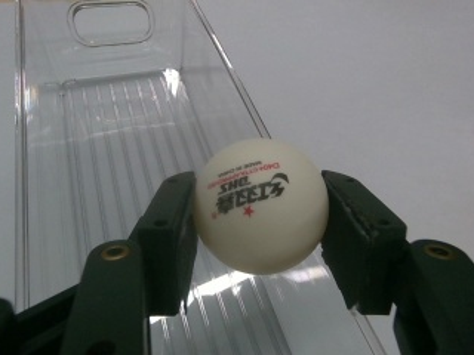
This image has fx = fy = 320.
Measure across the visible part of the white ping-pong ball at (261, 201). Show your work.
Actual span ~ 3.4 cm
Edge pixels: (261, 139), (261, 272)
Span in the image = 272 - 139 = 133 px
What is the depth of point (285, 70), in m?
0.288
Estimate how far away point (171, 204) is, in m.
0.082
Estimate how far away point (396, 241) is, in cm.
6.9
